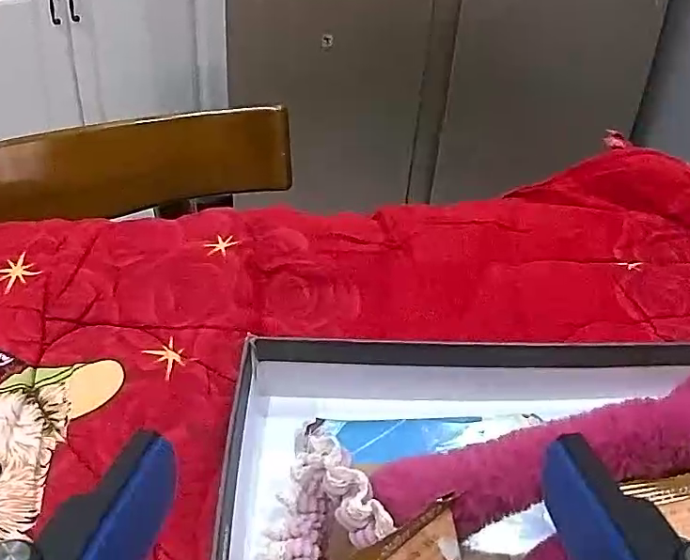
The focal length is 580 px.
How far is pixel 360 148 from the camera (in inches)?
46.78

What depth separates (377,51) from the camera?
1.048 metres

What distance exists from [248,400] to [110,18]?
4.666 feet

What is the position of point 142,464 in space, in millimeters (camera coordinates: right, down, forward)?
(-38, 34, 99)

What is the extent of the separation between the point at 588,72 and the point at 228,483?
116.1 centimetres

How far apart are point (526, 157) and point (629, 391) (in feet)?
3.415

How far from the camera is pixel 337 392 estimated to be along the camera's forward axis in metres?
0.254

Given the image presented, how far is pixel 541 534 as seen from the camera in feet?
0.684

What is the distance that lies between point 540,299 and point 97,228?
28.1cm

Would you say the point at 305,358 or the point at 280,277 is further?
the point at 280,277

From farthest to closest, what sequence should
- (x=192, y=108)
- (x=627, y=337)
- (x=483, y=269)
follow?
(x=192, y=108) → (x=483, y=269) → (x=627, y=337)

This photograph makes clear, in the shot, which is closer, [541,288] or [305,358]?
[305,358]

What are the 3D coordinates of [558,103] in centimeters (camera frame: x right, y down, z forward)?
(45.4, -37.5, 112.8)

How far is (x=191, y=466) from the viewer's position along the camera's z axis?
235mm

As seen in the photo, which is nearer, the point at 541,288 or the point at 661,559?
the point at 661,559

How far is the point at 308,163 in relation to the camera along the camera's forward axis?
1.205m

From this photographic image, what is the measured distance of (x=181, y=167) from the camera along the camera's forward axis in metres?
0.470

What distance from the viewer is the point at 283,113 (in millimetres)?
450

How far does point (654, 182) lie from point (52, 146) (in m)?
0.500

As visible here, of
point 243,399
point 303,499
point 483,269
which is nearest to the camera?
point 303,499

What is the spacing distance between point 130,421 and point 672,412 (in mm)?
225

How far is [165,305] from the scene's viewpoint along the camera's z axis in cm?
30.6

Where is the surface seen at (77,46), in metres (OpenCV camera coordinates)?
(-0.723, -0.627, 1.345)
